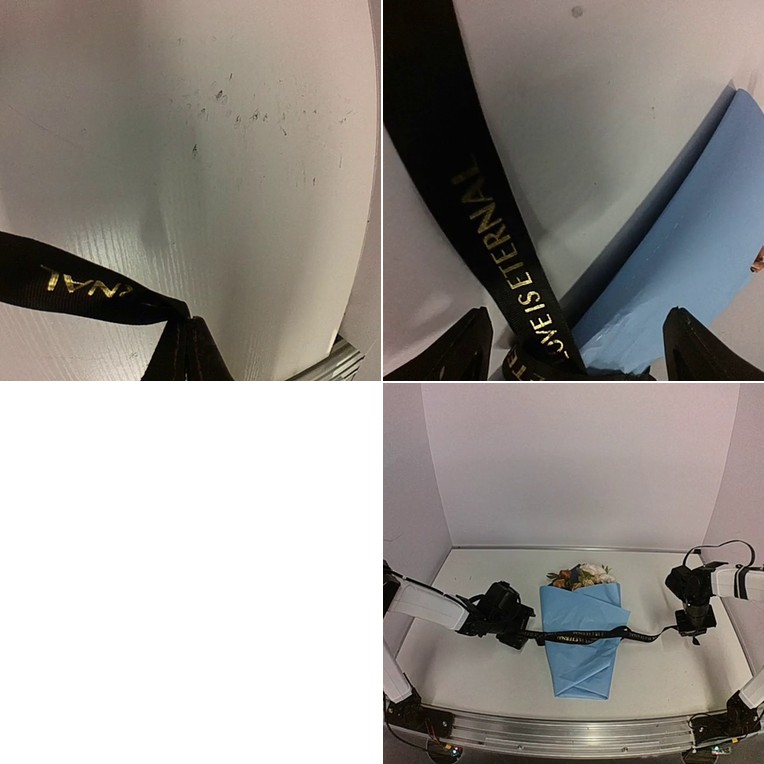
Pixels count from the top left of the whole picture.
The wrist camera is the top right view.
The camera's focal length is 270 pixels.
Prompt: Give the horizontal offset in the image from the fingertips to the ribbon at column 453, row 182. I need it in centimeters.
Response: 3.6 cm to the left

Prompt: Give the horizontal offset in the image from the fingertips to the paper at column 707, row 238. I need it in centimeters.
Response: 6.9 cm to the right

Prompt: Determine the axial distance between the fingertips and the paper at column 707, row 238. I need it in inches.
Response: 1.9 in

